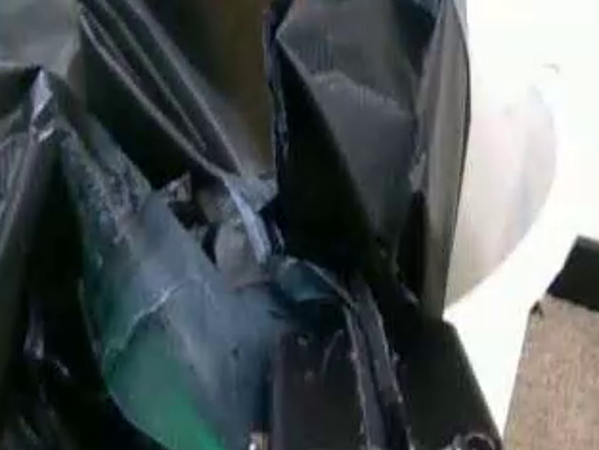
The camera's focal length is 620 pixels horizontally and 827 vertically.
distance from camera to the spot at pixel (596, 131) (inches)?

Looking through the camera, the spot at pixel (596, 131) is about 20.3 inches away.

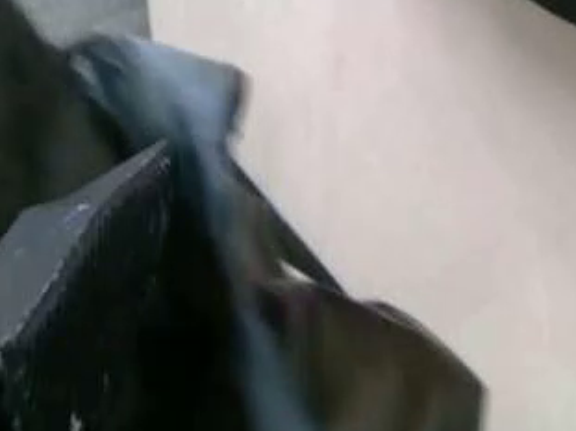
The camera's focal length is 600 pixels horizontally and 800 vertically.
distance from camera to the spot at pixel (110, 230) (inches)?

Looking through the camera, the spot at pixel (110, 230) is about 3.9 inches away.

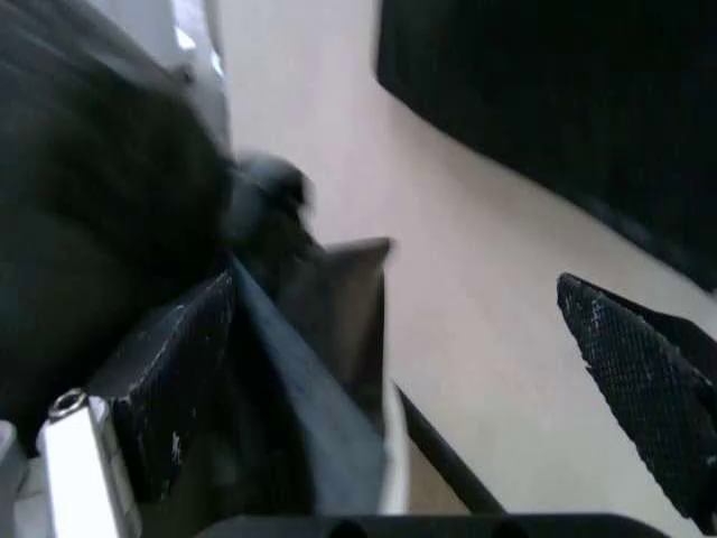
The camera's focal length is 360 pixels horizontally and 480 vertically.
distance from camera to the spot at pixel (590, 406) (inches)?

Looking through the camera, the spot at pixel (590, 406) is about 13.2 inches away.

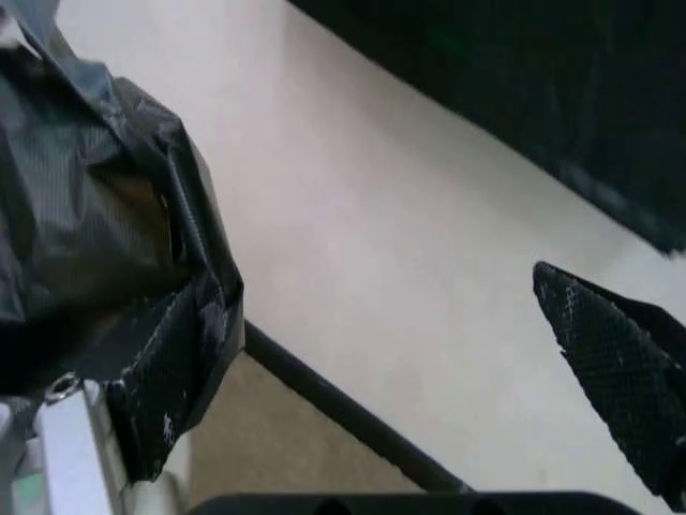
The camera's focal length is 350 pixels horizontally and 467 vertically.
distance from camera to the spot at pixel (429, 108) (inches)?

Looking through the camera, the spot at pixel (429, 108) is about 11.6 inches away.

